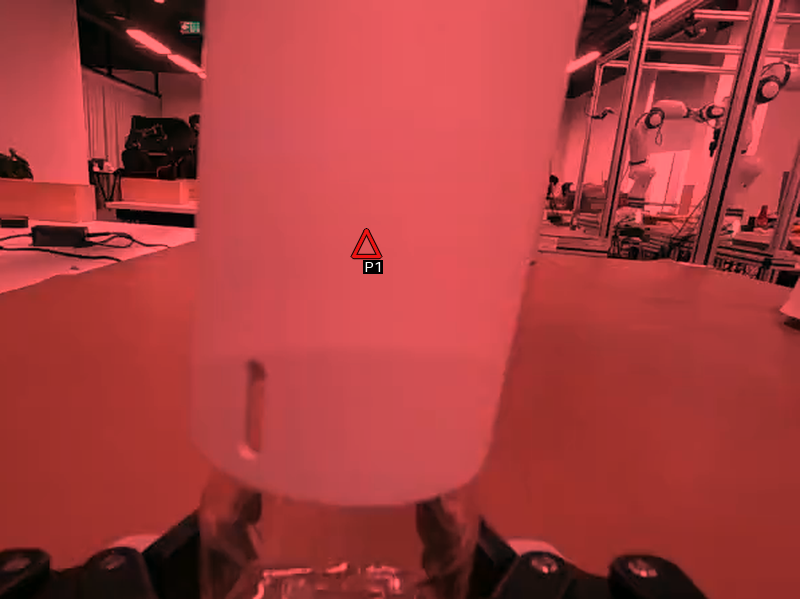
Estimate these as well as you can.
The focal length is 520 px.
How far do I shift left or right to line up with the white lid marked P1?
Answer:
Right: 0.8 centimeters
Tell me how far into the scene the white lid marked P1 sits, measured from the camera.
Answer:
8.2 centimeters
